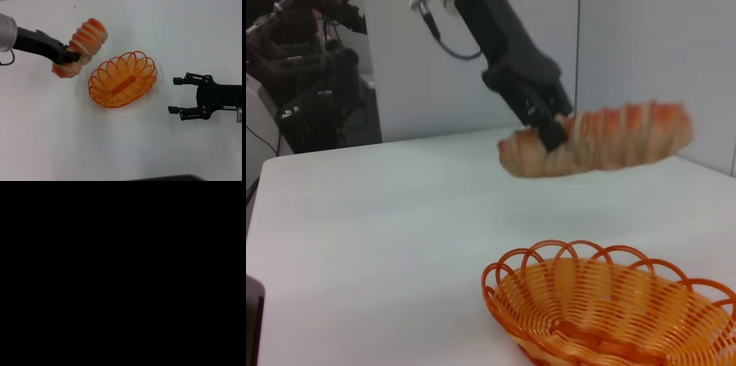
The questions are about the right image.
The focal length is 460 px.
The basket at (x=613, y=309) sits 14 inches from the camera.
The Euclidean distance from point (x=616, y=78) to the basket at (x=613, y=309) measures 24 inches.
Along the optical axis, point (x=308, y=69) is offset behind point (x=616, y=78) by 18 inches.
A string stretched from point (x=430, y=203) to point (x=609, y=32) would measure 20 inches.
The range from the camera to point (x=609, y=32) is 34 inches.
In camera coordinates, point (x=441, y=308) has a depth of 15 inches.
